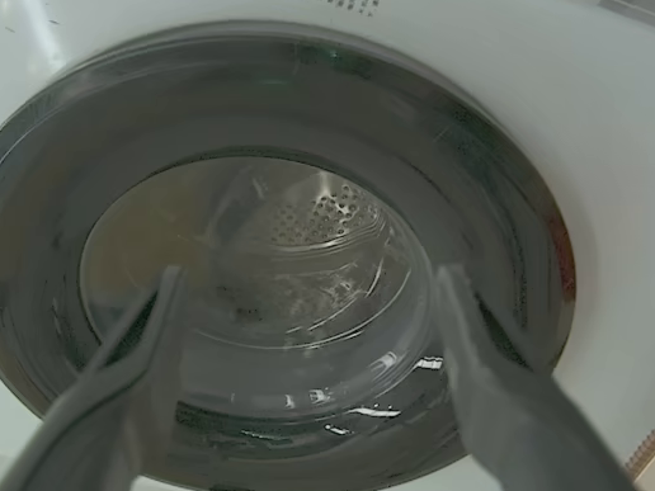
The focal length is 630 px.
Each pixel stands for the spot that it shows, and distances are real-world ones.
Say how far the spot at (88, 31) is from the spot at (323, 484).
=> Estimated: 0.474 metres.
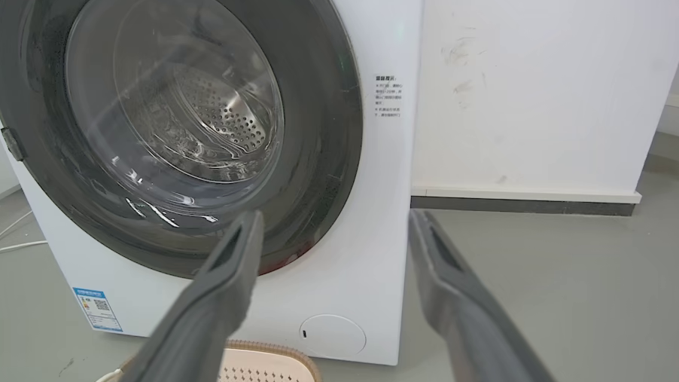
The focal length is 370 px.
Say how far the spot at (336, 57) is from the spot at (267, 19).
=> Estimated: 0.083 metres.
